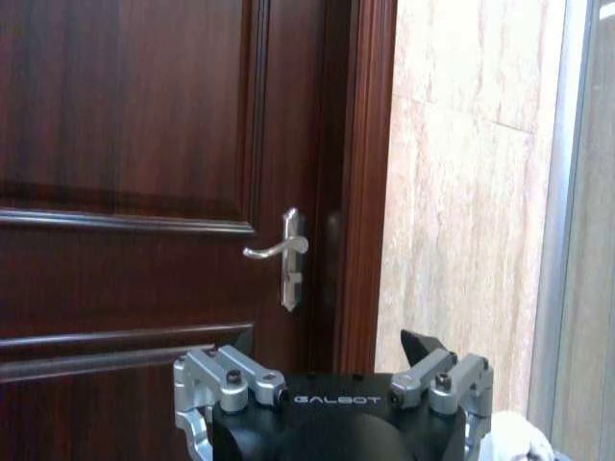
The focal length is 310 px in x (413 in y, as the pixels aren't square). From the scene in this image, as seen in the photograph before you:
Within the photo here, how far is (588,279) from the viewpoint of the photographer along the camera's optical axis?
0.709 m

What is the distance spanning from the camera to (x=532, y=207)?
73.8 cm

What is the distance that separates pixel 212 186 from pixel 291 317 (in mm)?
235

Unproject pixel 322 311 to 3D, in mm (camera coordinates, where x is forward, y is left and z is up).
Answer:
(587, -18, -111)

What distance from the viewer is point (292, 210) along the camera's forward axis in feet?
1.954

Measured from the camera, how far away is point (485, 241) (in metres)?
0.677

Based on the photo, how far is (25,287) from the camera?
1.474 ft

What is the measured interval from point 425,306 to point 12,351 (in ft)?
2.219

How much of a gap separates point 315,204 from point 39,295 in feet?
1.477

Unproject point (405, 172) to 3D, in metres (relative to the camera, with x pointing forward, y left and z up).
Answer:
(0.583, -0.172, 0.085)

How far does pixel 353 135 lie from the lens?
1.742 feet

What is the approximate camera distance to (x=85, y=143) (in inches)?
18.41

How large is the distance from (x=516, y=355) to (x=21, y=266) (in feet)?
3.169

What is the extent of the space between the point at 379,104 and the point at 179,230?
1.222ft

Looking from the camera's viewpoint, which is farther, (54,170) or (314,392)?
(54,170)

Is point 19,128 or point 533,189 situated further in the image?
point 533,189

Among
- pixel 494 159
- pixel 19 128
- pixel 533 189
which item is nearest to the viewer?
pixel 19 128

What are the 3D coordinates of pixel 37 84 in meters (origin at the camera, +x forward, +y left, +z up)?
(0.444, 0.393, 0.158)

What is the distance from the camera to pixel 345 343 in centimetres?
53.4

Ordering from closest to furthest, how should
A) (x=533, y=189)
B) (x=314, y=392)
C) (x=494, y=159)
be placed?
(x=314, y=392) < (x=494, y=159) < (x=533, y=189)

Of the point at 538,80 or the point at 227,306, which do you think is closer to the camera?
the point at 227,306

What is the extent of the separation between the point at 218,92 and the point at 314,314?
1.147ft

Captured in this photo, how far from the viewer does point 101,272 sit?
0.482 m
